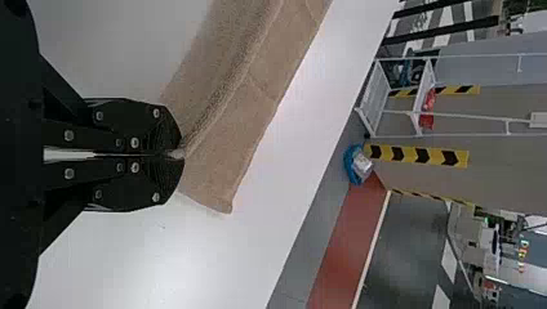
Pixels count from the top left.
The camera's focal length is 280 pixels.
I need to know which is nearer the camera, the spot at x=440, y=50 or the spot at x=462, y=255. the spot at x=440, y=50
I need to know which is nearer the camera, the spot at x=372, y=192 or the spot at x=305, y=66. the spot at x=305, y=66
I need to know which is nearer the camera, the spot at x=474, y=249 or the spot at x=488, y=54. the spot at x=488, y=54
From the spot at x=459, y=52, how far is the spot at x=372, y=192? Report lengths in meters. roughly 1.48 m
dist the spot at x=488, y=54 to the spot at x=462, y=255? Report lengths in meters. roughly 6.62 m
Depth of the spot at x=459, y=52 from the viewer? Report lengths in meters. roughly 2.45 m
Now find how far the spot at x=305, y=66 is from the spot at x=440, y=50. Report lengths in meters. roughly 2.66 m
